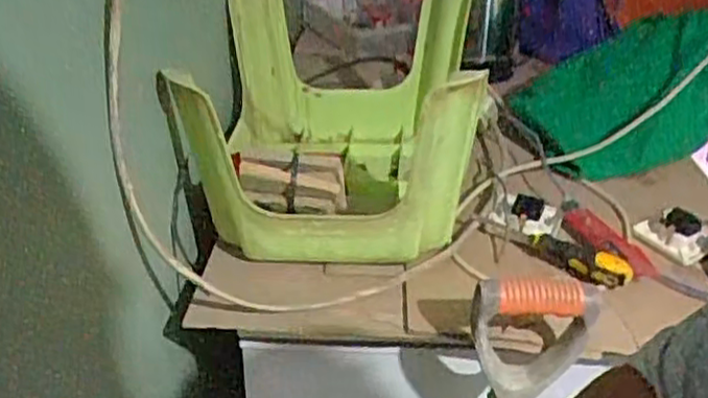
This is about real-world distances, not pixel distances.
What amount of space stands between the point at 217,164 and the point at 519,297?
340mm

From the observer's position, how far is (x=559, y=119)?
117.9cm

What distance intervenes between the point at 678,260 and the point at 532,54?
0.663m

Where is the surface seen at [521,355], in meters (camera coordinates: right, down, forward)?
(0.169, 0.158, 0.756)

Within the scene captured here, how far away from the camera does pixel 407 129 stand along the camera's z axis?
108.6 cm

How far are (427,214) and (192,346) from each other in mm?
315

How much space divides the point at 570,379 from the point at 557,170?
1.126 feet

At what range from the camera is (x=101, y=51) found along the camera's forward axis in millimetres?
680

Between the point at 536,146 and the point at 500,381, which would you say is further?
the point at 536,146

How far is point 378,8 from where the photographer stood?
4.647 feet

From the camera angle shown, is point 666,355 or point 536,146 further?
point 536,146

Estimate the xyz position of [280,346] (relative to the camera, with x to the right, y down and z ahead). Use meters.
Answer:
(-0.081, 0.163, 0.827)

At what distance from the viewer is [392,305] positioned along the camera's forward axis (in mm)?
785

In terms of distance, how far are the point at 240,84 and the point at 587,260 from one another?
1.942 ft

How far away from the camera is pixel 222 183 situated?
0.805m

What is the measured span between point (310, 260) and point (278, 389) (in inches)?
6.58

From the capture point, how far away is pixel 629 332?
2.441ft

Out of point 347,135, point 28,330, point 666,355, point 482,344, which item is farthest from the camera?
point 347,135

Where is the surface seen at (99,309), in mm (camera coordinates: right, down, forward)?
(-271, 118, 797)

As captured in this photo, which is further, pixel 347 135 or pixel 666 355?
pixel 347 135

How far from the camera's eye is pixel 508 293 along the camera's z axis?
67.0 centimetres

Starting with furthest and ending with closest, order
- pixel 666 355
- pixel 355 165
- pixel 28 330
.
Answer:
pixel 355 165 → pixel 28 330 → pixel 666 355

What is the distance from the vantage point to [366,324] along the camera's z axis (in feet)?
2.517
